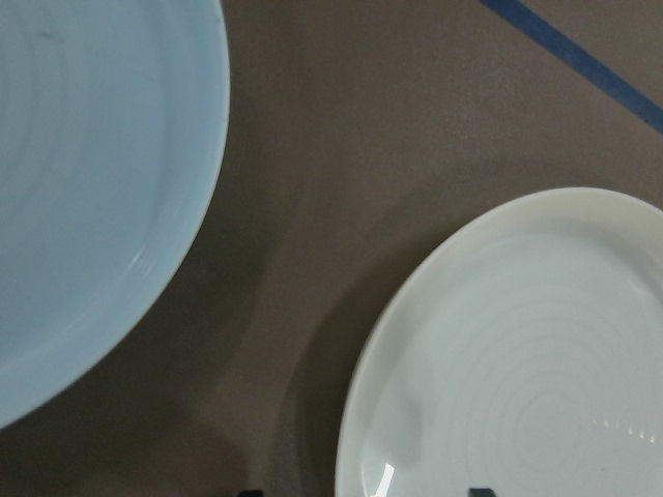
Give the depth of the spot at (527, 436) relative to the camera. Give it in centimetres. 18.6 centimetres
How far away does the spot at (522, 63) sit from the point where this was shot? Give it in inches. 7.3 inches
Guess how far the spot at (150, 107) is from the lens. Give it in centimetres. 13.3 centimetres
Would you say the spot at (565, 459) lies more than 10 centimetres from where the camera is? yes
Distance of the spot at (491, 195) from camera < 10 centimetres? no
